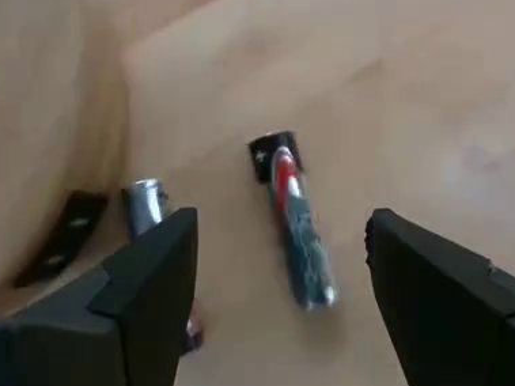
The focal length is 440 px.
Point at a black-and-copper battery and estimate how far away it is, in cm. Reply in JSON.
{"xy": [276, 158], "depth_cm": 13.7}
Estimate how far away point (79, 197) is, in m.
0.123
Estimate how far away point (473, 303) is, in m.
0.065
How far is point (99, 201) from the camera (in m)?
0.133
